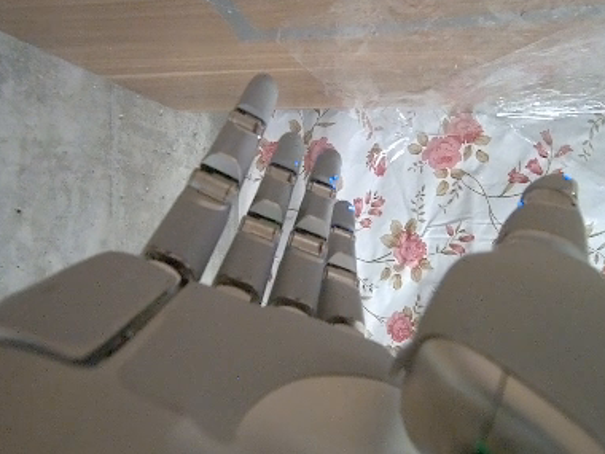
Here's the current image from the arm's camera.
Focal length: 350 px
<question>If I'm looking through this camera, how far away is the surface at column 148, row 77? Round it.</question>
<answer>18 inches</answer>
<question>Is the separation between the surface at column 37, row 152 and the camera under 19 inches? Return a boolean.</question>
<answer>true</answer>
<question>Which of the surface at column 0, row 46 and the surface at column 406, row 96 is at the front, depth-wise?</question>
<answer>the surface at column 0, row 46</answer>
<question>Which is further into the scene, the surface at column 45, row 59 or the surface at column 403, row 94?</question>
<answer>the surface at column 403, row 94</answer>
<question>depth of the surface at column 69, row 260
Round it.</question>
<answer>17 inches</answer>
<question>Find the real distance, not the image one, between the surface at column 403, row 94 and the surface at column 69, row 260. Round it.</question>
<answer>18 inches</answer>
